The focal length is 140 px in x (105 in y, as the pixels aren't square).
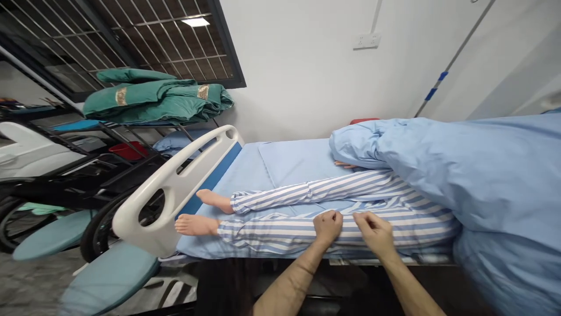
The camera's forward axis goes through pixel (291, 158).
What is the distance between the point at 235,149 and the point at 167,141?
3.150 ft

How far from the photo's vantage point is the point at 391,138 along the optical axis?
514mm

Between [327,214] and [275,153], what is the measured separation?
0.648m

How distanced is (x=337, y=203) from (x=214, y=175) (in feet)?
2.111

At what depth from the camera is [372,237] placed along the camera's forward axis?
0.271 m

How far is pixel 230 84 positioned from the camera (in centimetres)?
123.1

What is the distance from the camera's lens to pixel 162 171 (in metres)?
0.471

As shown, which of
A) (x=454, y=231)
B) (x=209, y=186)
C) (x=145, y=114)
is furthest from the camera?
(x=145, y=114)

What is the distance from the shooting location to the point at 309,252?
328mm

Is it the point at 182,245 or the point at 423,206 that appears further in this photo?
the point at 182,245

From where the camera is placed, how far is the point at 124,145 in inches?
55.57

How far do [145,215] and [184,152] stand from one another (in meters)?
1.057

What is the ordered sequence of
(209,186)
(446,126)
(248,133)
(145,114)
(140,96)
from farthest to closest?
(248,133) → (145,114) → (140,96) → (209,186) → (446,126)

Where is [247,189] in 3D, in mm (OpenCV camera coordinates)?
(-220, 205, 686)

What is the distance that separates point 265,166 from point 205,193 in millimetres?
371

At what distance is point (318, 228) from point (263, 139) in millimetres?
1364

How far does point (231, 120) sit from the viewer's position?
142.6 centimetres

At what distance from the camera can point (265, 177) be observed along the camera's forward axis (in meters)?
0.758

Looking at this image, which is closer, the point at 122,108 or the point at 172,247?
the point at 172,247

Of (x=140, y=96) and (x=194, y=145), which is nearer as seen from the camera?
(x=194, y=145)

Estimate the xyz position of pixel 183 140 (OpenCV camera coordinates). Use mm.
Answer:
(-1108, -241, 1404)

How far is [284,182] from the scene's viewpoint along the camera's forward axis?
28.22 inches

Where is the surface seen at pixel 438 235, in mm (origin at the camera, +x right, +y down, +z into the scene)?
(428, 293, 394)
